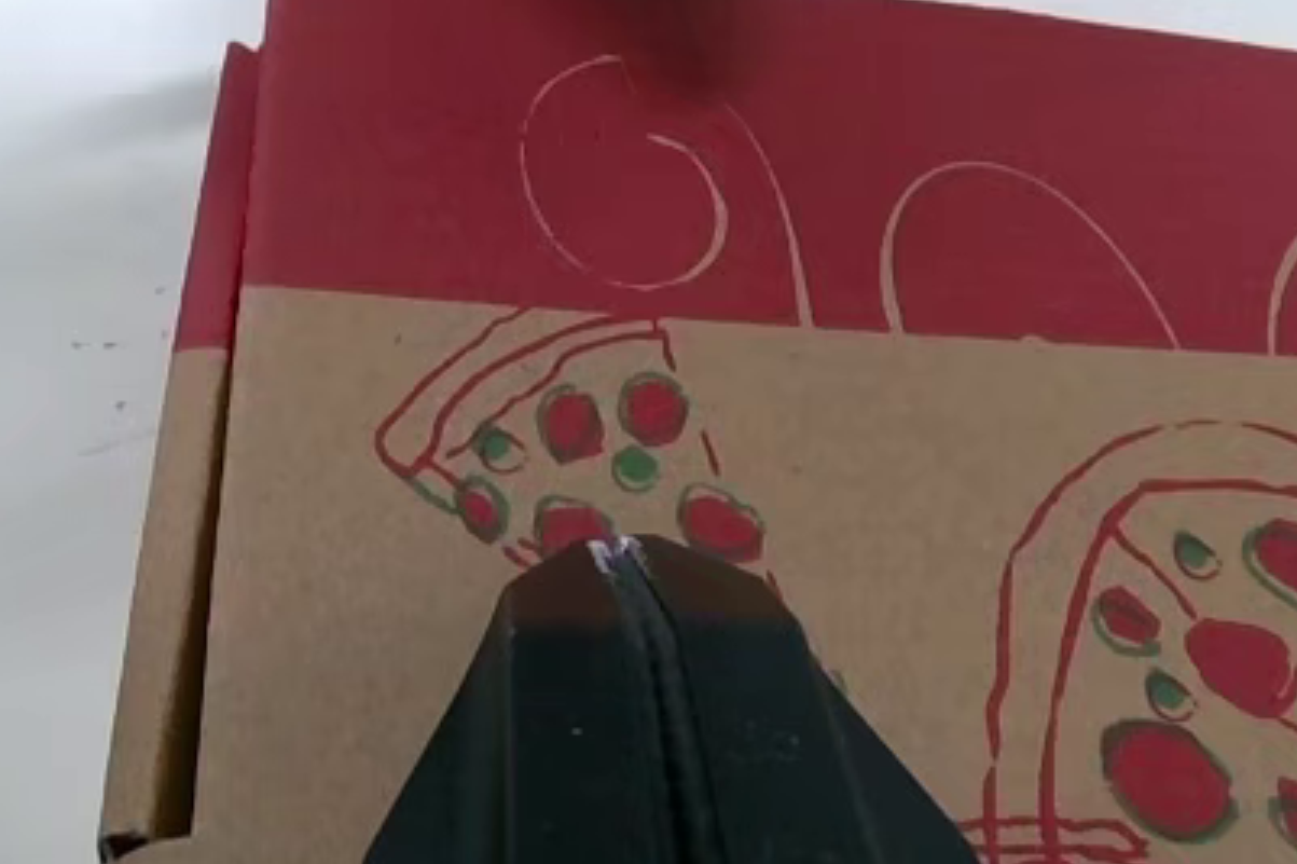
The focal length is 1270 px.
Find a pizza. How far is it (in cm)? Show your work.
Position in the image: (557, 432)
Edges: (376, 438), (709, 438)
Apparent span = 709 - 376 = 333 px
Physical span ~ 3.0 cm
Depth = focal length * physical span / apparent span = 1270 * 3.0 / 333 = 11.4 cm
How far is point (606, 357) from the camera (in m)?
0.12
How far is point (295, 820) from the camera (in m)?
0.09
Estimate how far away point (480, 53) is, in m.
0.13
